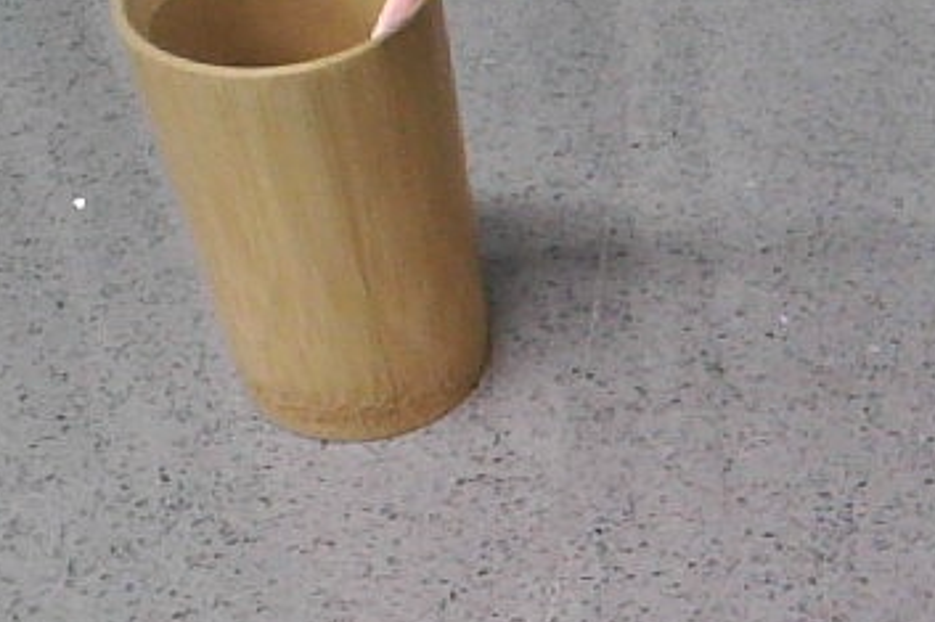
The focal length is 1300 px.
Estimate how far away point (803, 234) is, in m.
0.46
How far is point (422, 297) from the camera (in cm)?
35.8
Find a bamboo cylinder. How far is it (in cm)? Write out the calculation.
Pixel: (308, 138)
Edge pixels: (185, 216), (458, 122)
Size in pixels = sqrt((458 - 185)^2 + (216 - 122)^2) = 289 px
Real size ≈ 7.3 cm
Depth = focal length * real size / size in pixels = 1300 * 7.3 / 289 = 32.8 cm
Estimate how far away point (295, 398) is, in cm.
37.7
